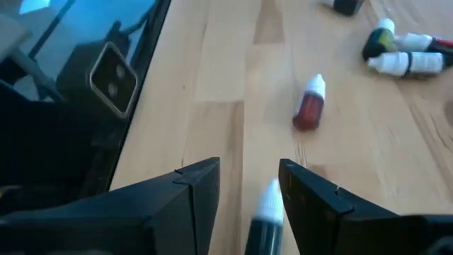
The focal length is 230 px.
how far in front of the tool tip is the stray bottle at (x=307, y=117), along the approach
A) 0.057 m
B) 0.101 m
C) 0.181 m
A
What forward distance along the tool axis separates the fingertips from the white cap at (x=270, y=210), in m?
0.016 m
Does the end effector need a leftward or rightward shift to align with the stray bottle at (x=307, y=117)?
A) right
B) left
A
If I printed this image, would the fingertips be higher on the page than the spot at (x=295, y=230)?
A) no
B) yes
B
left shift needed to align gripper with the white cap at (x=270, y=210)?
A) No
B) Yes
A
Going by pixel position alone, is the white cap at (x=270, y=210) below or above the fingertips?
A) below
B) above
A
